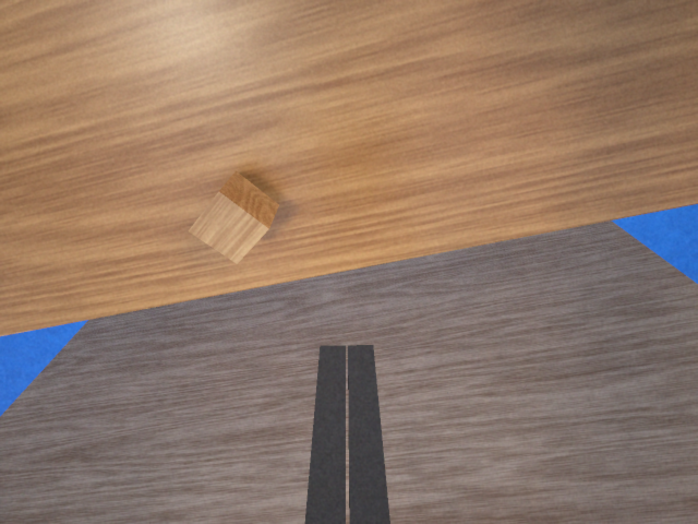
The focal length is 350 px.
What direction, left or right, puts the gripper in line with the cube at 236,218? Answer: Looks like left.
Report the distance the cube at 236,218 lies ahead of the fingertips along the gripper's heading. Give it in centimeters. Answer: 3.7 cm.
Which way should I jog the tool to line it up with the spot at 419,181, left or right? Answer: Hmm, right.
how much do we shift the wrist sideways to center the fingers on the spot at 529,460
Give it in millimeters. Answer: 178 mm to the right to line up with the spot at 529,460.
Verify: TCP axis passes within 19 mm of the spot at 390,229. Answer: No
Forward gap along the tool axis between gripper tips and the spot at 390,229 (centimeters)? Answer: 6.0 cm more.
